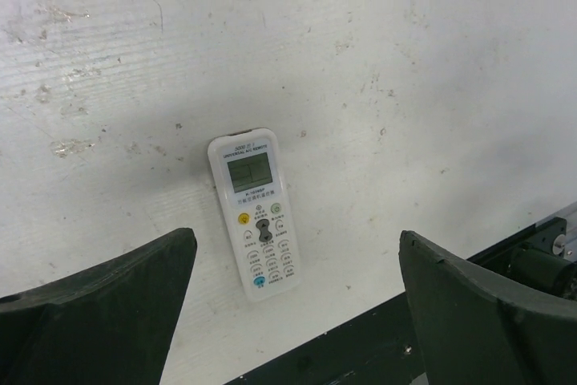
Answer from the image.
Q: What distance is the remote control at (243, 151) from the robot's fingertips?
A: The gap is 0.108 meters.
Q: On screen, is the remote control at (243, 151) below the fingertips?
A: No.
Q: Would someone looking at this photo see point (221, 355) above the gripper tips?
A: No.
